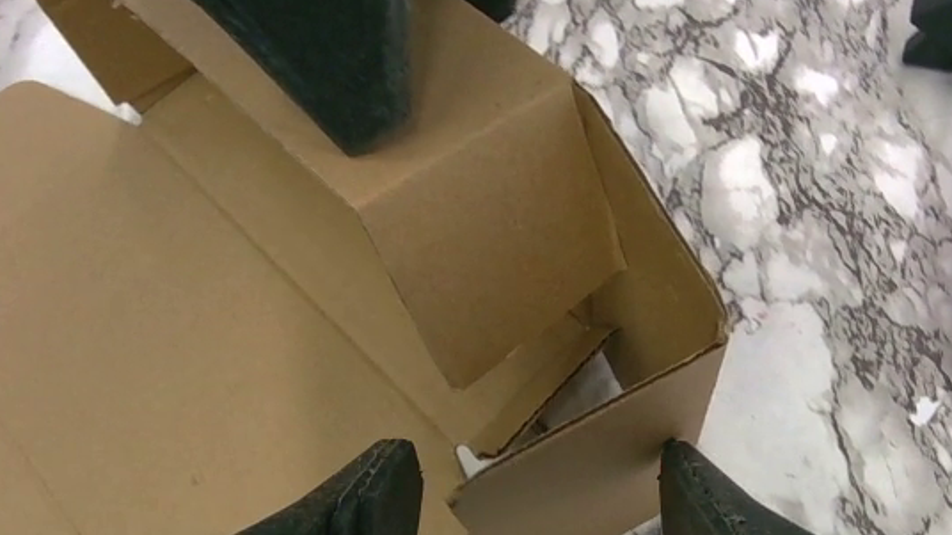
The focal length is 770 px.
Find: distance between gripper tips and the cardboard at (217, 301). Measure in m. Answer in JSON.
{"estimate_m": 0.135}
